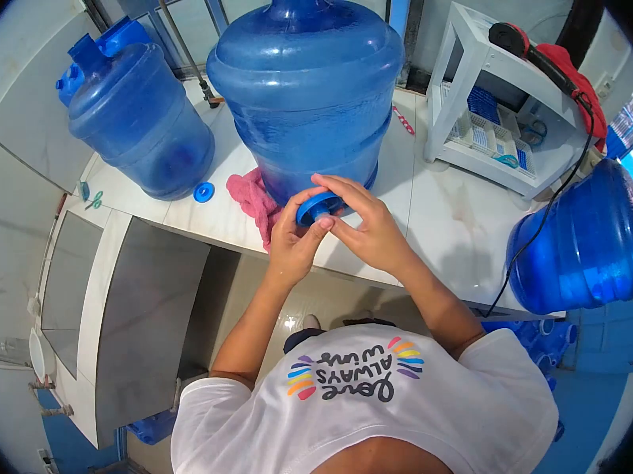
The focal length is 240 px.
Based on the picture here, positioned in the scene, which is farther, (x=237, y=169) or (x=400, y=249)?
(x=237, y=169)

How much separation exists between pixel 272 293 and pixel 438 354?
220mm

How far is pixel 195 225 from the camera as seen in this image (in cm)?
54.6

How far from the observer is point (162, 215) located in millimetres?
568

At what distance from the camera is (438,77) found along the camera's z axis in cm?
52.2

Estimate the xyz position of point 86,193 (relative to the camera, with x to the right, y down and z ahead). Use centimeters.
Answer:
(-90.3, -17.2, 62.1)

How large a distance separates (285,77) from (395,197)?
41.1 cm

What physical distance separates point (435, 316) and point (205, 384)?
32.3cm

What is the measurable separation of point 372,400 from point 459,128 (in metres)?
0.60

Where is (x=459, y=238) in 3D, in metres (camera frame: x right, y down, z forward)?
(0.329, 0.003, 0.491)

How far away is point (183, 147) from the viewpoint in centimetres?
52.4

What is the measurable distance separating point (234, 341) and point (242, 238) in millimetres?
261

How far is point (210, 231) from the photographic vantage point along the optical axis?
534mm

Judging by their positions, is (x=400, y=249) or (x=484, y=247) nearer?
(x=400, y=249)

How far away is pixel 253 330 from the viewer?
1.026ft

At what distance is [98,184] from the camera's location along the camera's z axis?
623mm

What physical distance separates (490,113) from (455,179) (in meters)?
0.25

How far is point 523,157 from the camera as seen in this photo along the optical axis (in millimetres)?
477

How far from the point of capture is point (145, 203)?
1.899ft

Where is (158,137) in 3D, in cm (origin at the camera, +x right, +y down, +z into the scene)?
(-31.7, -20.2, 38.6)
